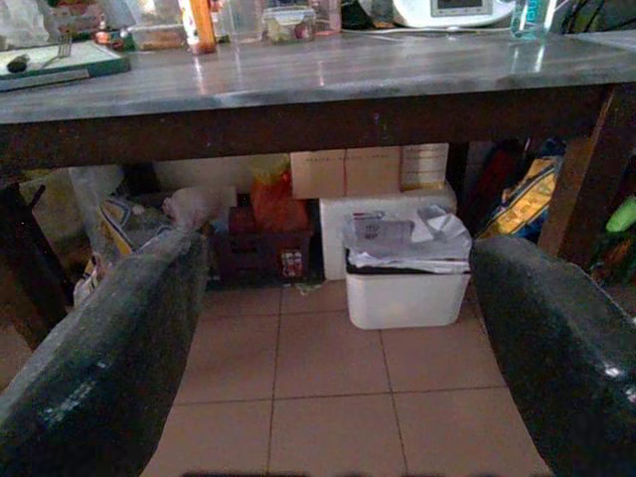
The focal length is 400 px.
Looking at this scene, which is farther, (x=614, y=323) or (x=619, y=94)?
(x=619, y=94)

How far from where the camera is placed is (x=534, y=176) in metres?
0.902

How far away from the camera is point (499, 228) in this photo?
1036 mm

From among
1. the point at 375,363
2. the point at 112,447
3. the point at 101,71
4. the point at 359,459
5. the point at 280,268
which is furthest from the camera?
the point at 280,268

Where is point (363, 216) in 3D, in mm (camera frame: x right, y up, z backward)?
(118, 51, -1072)

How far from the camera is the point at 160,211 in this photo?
3.789 feet

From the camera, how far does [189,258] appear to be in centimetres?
8.6

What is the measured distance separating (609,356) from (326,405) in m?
0.933

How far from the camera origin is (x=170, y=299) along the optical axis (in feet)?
0.255

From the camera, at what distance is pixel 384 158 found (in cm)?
105.9

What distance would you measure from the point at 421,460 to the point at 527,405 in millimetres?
858

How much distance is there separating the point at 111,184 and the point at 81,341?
1.241 metres

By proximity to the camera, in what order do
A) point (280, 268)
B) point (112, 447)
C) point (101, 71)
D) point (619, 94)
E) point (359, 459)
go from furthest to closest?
point (280, 268), point (359, 459), point (101, 71), point (619, 94), point (112, 447)

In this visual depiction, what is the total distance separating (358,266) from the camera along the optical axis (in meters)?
0.938

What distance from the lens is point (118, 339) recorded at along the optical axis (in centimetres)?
6.2

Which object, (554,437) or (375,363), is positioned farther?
(375,363)

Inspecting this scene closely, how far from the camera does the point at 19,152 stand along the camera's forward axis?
1.904 ft

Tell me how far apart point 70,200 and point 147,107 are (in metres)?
0.871

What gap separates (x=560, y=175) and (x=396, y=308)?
50.9 centimetres

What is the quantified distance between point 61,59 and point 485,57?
697mm

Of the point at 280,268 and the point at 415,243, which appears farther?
the point at 280,268

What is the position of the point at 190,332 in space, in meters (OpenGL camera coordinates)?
(-0.028, -0.021, -0.087)

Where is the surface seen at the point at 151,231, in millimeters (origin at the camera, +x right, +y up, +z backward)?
(-462, 12, -1105)
